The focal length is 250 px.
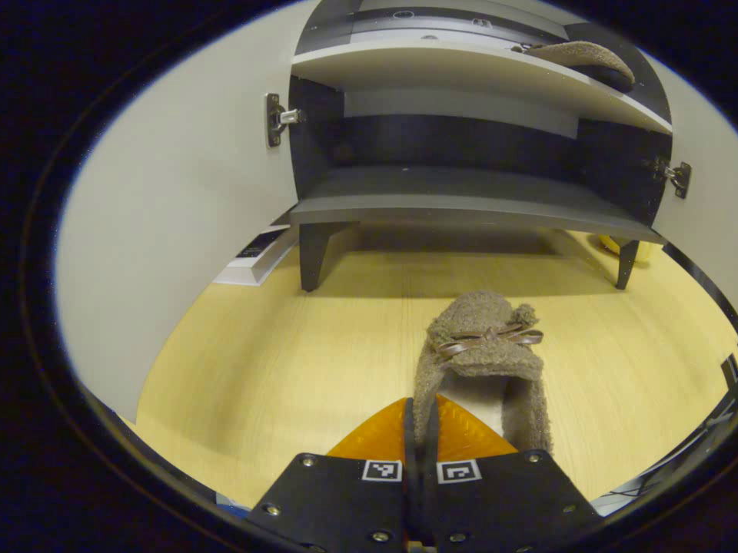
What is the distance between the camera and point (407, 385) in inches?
7.47

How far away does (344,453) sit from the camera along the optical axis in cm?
7.8

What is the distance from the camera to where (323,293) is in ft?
0.994

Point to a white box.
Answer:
(260, 263)

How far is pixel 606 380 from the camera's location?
0.451ft

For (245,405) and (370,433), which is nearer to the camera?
(370,433)

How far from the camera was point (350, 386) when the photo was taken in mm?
198

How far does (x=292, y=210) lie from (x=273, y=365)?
0.564ft

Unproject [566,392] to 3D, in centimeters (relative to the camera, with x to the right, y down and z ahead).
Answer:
(17.3, 12.3, 14.5)

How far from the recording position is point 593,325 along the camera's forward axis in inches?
7.76

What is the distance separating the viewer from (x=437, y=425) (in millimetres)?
98

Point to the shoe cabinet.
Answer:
(460,203)

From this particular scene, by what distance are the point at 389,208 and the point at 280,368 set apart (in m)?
0.200

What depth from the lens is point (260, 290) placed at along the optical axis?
32.7cm

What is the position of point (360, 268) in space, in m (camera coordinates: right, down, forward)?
(-0.012, -0.012, 0.337)

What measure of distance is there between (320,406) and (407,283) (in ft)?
0.621

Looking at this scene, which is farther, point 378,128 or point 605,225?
point 378,128

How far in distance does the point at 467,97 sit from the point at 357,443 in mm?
489

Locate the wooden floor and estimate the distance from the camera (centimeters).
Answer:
(290, 361), 22.7 centimeters

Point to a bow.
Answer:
(490, 335)
